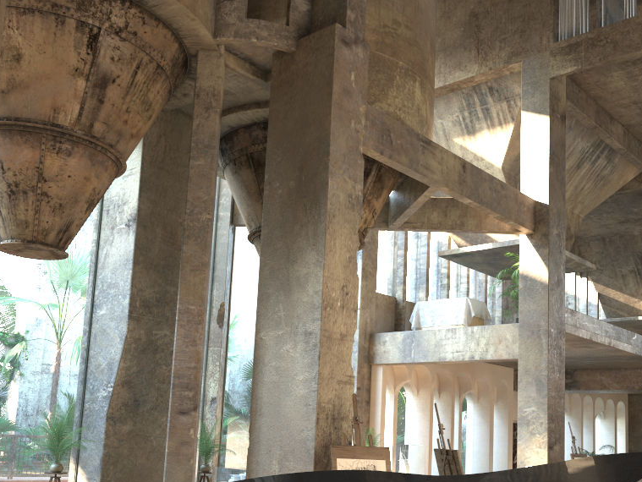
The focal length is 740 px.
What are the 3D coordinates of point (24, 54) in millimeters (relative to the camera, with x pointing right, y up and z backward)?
(-3198, 1993, -8371)

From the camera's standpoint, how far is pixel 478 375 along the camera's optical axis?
19.7m

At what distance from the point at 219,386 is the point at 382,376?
432 cm

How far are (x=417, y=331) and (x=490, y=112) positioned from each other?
5061 mm

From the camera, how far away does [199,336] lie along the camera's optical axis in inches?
345

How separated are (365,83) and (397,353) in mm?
8316

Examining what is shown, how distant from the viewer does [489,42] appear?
1620 cm

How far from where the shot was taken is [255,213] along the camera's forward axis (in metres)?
12.2

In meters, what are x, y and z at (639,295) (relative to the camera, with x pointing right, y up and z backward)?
(11.24, -1.93, -26.10)

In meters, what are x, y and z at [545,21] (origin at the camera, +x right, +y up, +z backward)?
(4.47, 4.33, -15.38)

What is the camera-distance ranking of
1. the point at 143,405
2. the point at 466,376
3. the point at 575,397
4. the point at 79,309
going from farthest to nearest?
the point at 79,309 > the point at 575,397 > the point at 466,376 > the point at 143,405

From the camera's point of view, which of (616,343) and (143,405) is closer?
(143,405)

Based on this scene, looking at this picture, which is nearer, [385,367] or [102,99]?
[102,99]

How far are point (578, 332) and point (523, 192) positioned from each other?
118 inches

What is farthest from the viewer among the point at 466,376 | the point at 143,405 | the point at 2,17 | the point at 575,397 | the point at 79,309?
the point at 79,309

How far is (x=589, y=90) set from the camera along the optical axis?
1664cm

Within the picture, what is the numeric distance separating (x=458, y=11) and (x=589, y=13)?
9.73 feet

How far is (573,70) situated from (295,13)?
7.19 m

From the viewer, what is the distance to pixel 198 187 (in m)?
9.22

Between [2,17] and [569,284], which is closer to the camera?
[2,17]

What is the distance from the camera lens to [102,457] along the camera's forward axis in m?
10.2

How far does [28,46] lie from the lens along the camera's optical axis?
8360mm

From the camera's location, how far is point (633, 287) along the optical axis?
85.4 feet
